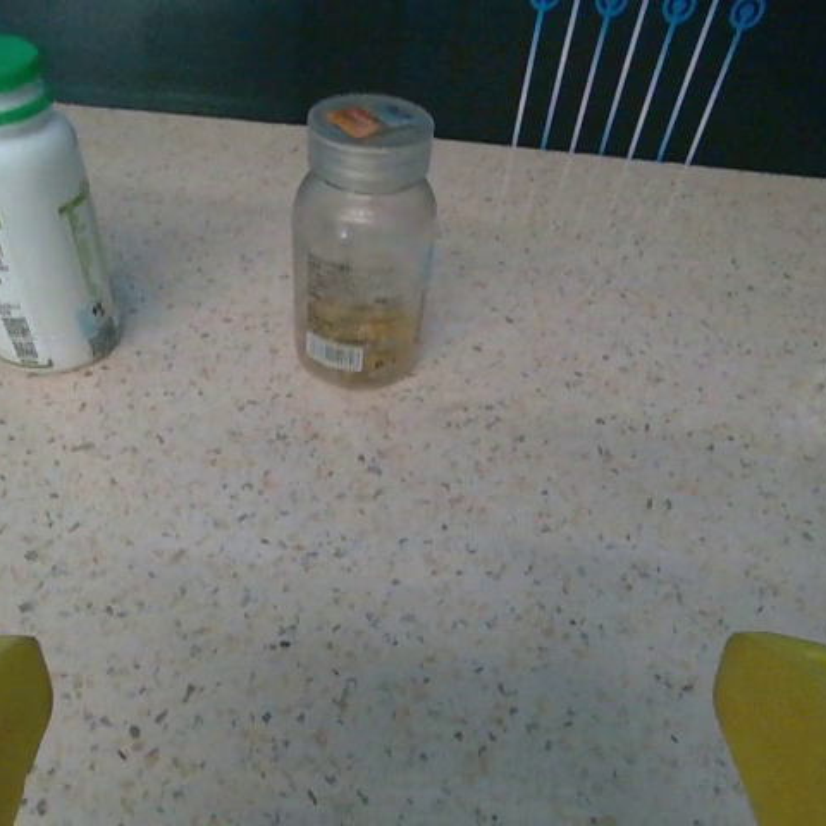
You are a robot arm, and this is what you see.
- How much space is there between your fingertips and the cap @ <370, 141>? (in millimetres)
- 159 millimetres.
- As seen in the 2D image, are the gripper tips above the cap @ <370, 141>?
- No.
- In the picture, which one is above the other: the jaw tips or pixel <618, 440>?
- Pixel <618, 440>.
